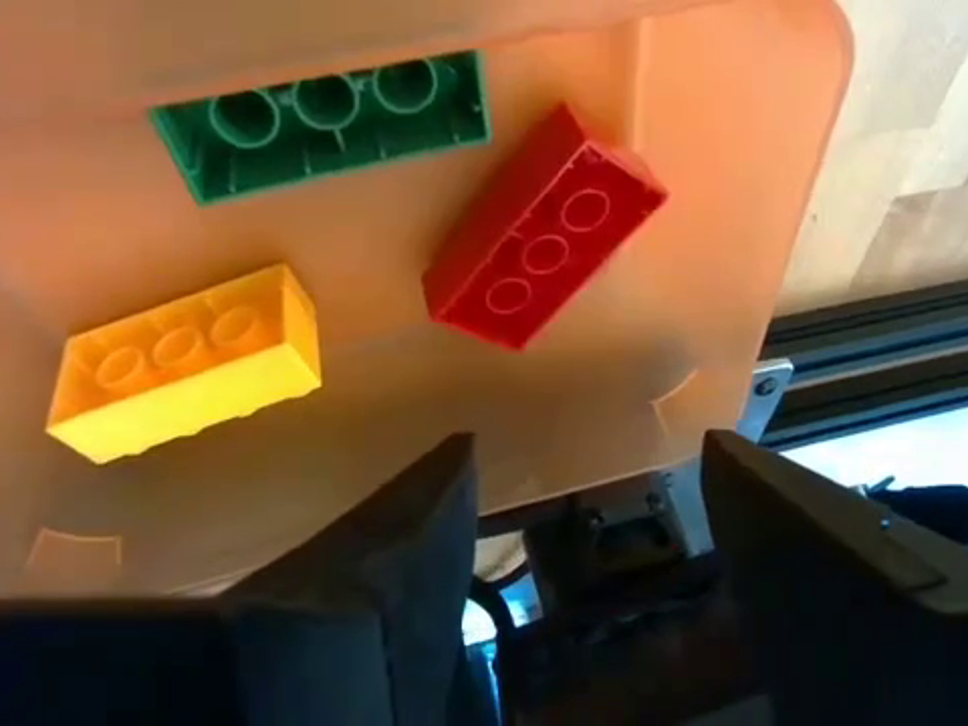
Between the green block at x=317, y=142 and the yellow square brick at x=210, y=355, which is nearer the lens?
Should be the green block.

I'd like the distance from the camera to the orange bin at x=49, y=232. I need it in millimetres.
I'd estimate 153 mm.

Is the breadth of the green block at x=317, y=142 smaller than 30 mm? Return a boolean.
true

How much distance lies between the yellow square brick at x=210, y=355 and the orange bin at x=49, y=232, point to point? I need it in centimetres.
roughly 4.6 cm

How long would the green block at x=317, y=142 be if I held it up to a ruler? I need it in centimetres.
I'd put the green block at x=317, y=142 at 6.3 cm.

